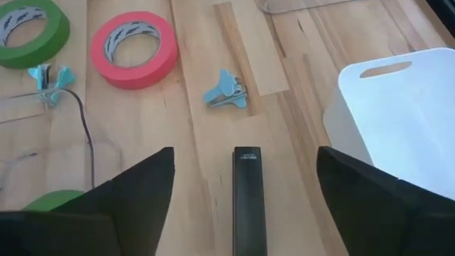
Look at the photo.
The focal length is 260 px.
**Question:** How far is the white tray near (403, 123) displaced sideways from the gripper fingers?
1: 21.0 centimeters to the left 2: 21.0 centimeters to the right
**Answer:** 2

**Question:** How far should I advance the hand so its fingertips are level with the white tray near (403, 123)?
1: 41.2 centimeters 2: 19.7 centimeters 3: 86.4 centimeters
**Answer:** 2

